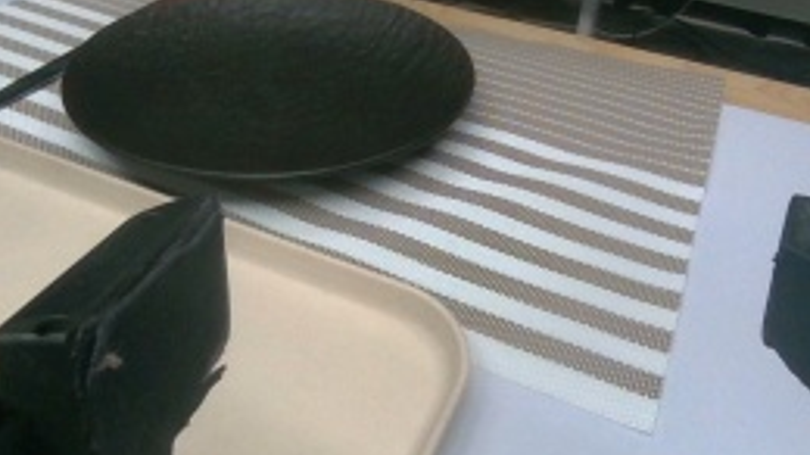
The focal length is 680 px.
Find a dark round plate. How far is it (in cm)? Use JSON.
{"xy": [263, 79], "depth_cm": 37.1}
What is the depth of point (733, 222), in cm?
31.0
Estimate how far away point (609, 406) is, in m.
0.226
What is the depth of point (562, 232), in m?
0.296
